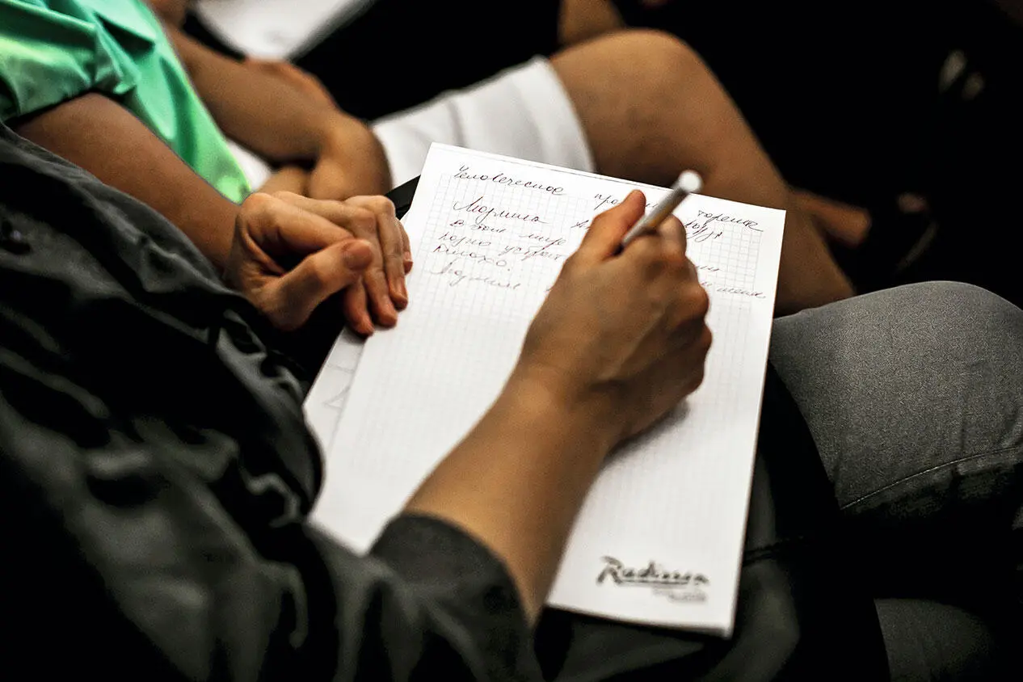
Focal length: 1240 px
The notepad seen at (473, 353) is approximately 24 cm in width.
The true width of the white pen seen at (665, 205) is 1 cm.
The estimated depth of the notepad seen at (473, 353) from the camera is 73 cm.
